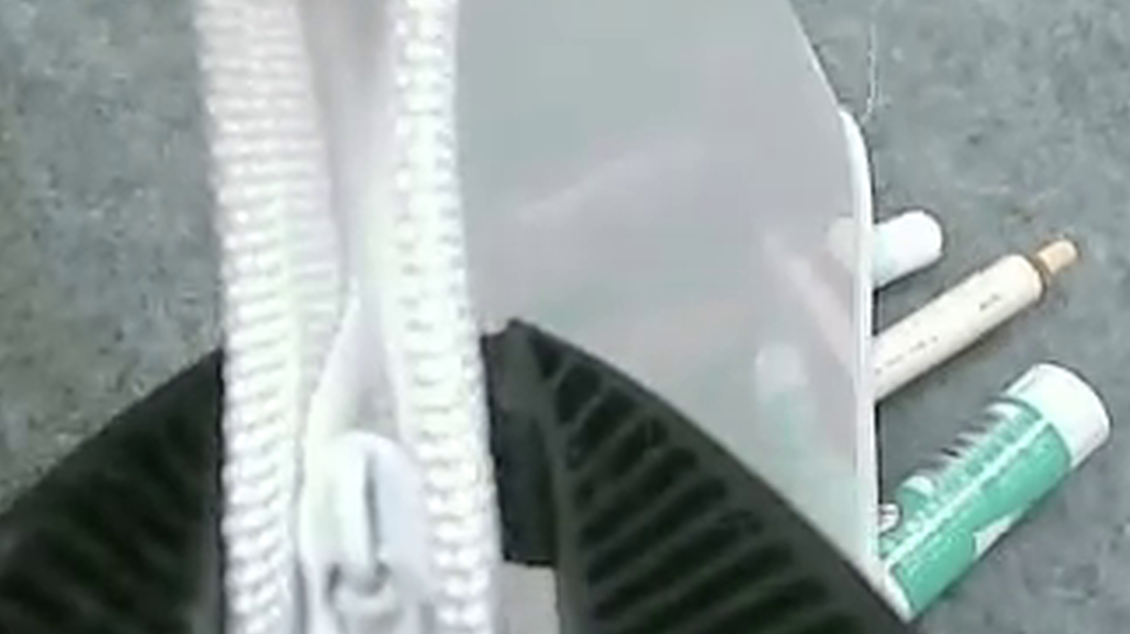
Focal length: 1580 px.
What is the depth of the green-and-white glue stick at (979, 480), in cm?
28.6
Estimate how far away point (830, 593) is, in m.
0.099
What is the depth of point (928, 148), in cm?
32.9
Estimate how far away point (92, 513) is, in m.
0.106
